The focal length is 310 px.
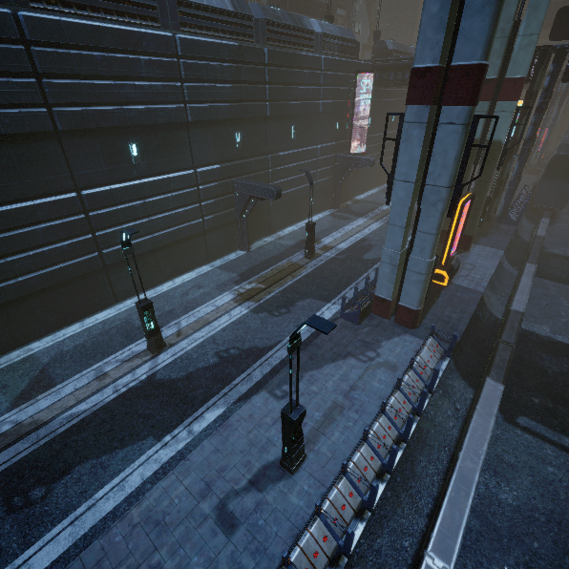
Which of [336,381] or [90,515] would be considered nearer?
[90,515]

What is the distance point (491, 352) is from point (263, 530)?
12.6 metres

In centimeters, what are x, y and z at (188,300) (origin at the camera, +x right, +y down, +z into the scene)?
(-518, 83, 1659)

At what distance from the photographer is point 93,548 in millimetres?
7615

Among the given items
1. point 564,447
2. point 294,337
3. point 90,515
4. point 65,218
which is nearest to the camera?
point 294,337

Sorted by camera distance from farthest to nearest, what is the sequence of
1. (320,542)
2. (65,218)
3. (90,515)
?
(65,218) > (90,515) > (320,542)

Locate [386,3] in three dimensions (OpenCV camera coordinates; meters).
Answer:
(15.69, -43.41, 46.12)

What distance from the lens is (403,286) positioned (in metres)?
13.5

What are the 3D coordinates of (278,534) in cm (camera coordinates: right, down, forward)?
(-15, 625, 779)

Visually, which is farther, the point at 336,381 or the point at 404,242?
the point at 404,242

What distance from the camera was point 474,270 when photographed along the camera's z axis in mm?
18936

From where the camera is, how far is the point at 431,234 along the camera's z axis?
1185cm

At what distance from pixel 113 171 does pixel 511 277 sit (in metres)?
24.1

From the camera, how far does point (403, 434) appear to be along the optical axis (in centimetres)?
955

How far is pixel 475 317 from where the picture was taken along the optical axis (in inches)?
613

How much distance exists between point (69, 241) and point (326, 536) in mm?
14508

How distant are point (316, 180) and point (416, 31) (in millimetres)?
72325

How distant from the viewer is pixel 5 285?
485 inches

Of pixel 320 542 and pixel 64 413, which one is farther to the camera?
pixel 64 413

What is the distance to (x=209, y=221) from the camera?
18.9 meters

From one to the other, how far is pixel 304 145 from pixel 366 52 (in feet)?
127

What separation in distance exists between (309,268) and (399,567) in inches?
559

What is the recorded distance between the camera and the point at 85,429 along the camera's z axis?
405 inches
